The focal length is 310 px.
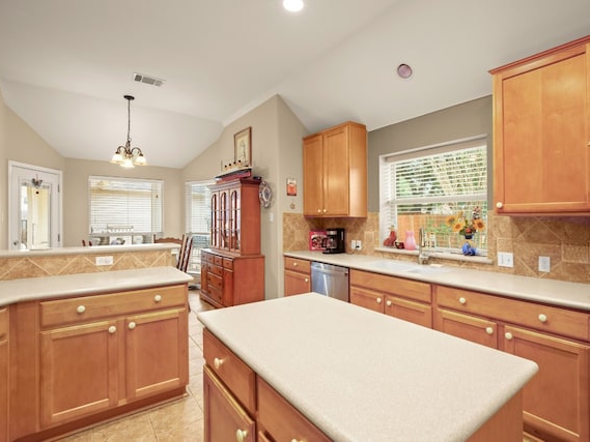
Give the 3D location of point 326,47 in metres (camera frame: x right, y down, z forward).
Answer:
(0.31, -1.73, 3.04)

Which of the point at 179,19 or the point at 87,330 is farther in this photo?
the point at 179,19

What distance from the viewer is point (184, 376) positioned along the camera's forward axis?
2357 millimetres

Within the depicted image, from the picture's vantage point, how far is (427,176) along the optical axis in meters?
3.28

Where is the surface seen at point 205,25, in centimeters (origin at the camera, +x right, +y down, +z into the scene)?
(-78, -173, 275)

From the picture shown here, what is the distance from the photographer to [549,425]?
171cm

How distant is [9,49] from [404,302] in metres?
4.53

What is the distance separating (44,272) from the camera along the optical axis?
7.93 ft

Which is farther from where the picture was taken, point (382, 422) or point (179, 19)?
point (179, 19)

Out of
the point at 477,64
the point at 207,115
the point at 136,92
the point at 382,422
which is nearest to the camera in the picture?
the point at 382,422

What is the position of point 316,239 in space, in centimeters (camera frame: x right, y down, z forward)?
(31, 26, 424)

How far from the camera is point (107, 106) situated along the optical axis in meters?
4.66

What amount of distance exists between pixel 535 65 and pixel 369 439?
250 cm

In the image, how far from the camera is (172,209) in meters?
6.66

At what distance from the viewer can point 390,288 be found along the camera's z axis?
8.67 ft

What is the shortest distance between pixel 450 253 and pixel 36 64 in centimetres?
488

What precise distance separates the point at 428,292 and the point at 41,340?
8.51 feet

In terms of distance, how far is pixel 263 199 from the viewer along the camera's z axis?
4328 mm

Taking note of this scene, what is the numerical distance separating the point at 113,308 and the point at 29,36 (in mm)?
2812

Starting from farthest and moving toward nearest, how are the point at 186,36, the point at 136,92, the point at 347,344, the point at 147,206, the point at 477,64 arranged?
the point at 147,206
the point at 136,92
the point at 186,36
the point at 477,64
the point at 347,344

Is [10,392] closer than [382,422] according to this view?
No

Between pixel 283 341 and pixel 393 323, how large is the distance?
50 cm

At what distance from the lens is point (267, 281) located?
170 inches
